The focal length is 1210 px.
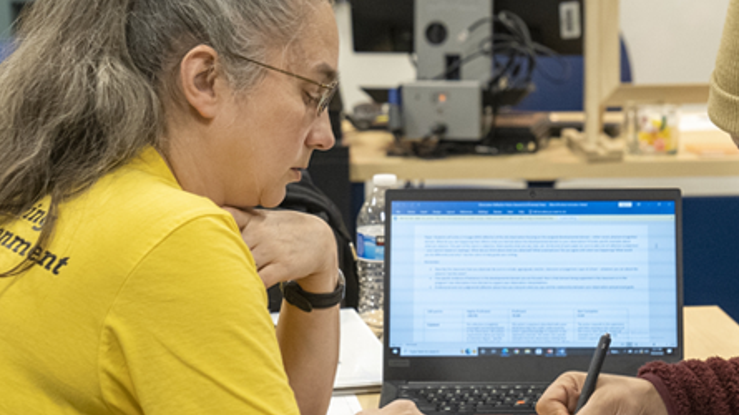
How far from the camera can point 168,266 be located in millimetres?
986

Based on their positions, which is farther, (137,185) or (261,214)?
(261,214)

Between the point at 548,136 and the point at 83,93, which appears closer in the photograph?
the point at 83,93

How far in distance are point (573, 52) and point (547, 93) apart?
1.99 feet

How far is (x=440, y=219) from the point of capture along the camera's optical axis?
1.50 meters

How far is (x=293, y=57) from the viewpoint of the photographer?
1.15 metres

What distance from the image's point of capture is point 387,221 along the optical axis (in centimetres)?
150

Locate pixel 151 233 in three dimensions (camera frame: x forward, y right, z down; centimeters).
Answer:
(100, -17, 2)

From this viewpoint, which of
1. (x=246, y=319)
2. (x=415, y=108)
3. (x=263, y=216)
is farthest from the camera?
(x=415, y=108)

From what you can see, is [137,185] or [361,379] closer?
[137,185]

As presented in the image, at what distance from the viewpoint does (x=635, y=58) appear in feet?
11.8

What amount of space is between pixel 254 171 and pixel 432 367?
1.38ft

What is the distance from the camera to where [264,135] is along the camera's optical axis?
115cm

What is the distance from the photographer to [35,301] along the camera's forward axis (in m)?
1.01

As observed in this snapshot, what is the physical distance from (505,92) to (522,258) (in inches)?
62.4

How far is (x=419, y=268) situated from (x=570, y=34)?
1663 millimetres

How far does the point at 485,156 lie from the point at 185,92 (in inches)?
71.4

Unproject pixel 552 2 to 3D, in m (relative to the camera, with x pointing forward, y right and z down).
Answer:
(3.01, 0.46, -0.51)

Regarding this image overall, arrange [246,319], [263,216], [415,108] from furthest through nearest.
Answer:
[415,108], [263,216], [246,319]

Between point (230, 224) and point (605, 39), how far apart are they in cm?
204

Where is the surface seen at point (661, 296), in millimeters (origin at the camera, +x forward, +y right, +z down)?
(1457, 357, 108)

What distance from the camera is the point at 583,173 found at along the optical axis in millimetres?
2816

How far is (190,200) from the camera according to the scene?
1.04 m
